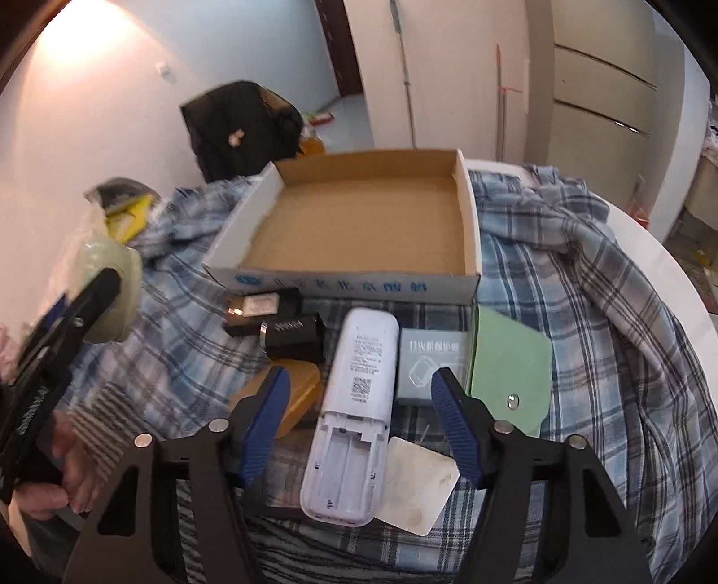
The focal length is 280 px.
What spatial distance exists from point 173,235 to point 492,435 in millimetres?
411

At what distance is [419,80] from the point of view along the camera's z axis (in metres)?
1.11

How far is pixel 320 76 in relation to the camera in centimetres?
286.8

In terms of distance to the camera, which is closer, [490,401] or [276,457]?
[490,401]

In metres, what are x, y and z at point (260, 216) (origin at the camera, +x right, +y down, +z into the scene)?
(-0.118, -0.100, 0.308)

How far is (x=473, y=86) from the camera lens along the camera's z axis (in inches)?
40.74

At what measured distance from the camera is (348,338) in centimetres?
17.7

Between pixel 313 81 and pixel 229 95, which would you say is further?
pixel 313 81

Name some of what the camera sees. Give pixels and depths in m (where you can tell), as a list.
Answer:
- white remote (354, 413): 0.141 m
- round white table (663, 279)
- plaid cloth (583, 314): 0.170 m
- orange case (298, 391): 0.158 m
- green pouch (512, 368): 0.142 m
- grey small box (426, 364): 0.162 m

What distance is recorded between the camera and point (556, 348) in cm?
16.7

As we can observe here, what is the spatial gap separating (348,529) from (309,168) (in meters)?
0.37

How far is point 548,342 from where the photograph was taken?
0.15 meters

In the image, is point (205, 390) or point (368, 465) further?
point (205, 390)

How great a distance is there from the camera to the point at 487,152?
1.34m

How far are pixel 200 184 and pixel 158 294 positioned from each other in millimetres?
1895

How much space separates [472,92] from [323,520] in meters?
1.68

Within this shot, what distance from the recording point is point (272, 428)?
0.09 metres

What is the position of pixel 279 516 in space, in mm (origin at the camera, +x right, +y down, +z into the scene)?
(-49, 137, 130)
